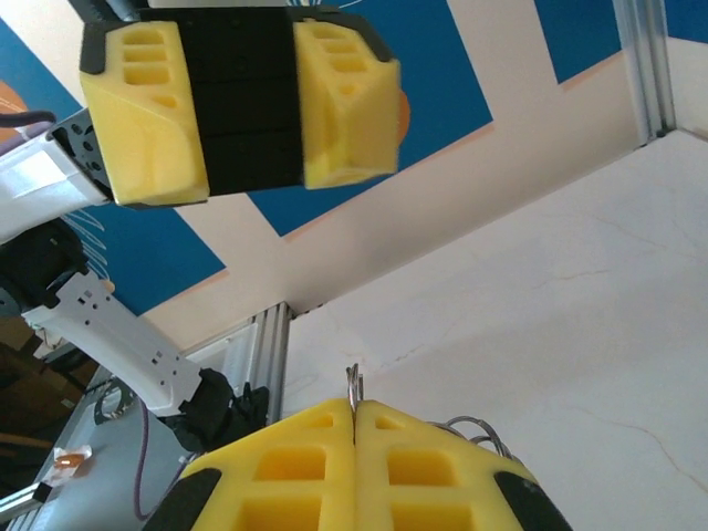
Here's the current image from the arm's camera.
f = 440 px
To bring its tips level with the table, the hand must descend 14.1 inches.
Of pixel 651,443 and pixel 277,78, pixel 277,78 is higher.
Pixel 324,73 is 16.2 inches above the table.
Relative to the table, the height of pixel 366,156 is 15.4 inches.
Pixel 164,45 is 17.3 inches above the table.
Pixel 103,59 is 17.4 inches above the table.
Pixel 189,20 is 17.4 inches above the table.
